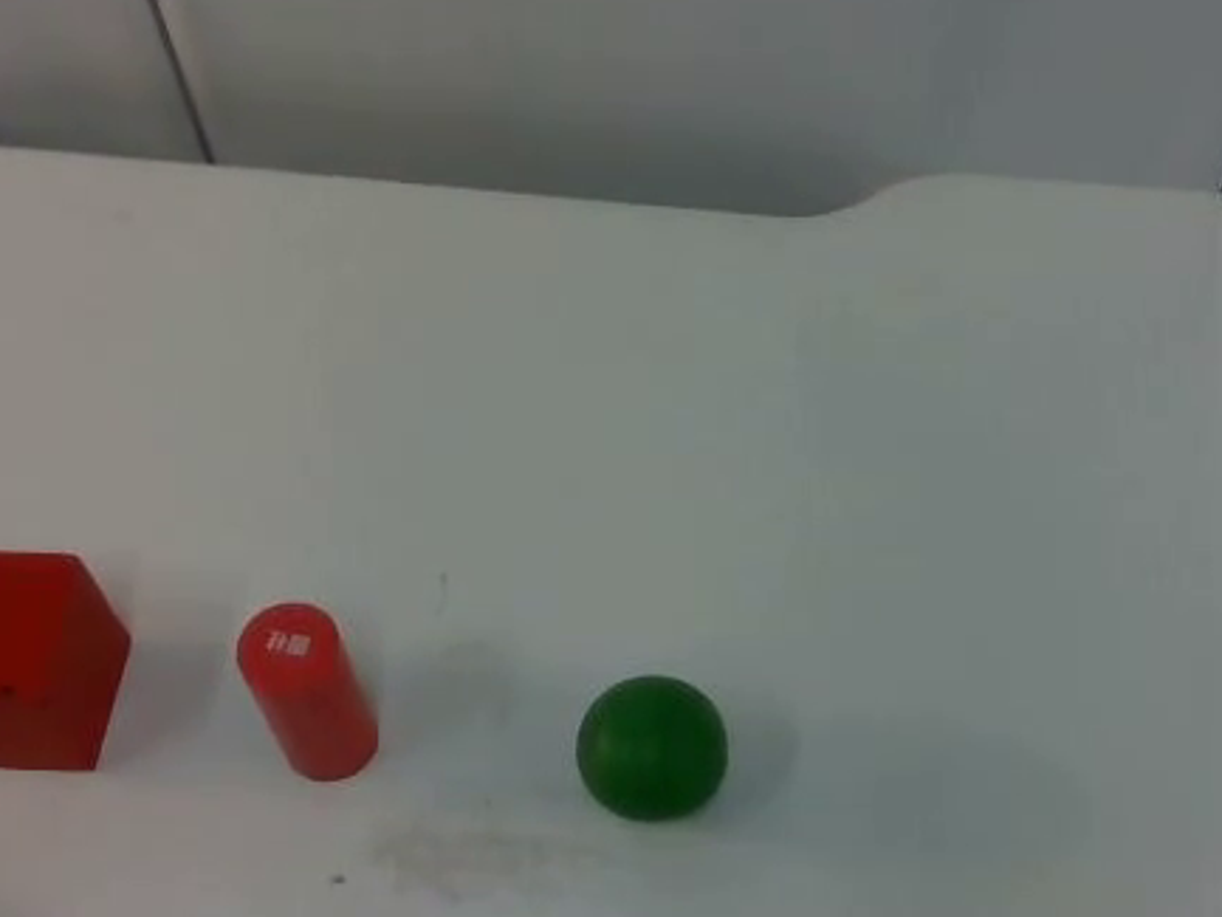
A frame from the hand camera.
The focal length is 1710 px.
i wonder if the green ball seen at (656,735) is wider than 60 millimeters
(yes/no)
No.
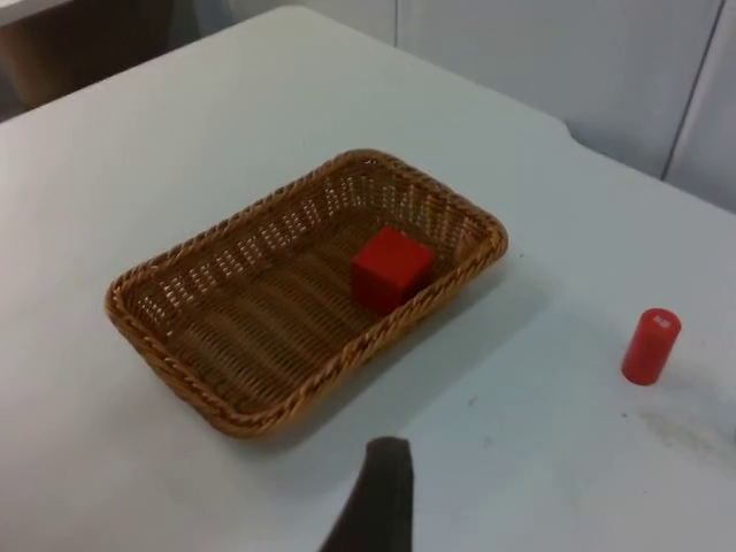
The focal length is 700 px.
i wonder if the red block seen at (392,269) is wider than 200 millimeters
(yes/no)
No.
